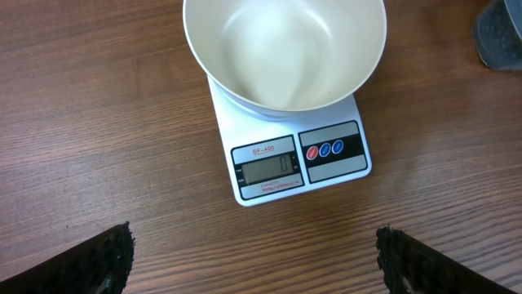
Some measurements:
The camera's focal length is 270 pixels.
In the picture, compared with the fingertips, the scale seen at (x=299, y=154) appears higher.
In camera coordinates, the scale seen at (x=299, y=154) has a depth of 28 cm.
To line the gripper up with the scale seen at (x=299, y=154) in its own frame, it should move 4 cm to the right and 6 cm down.
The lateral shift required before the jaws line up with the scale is 4 cm to the right.
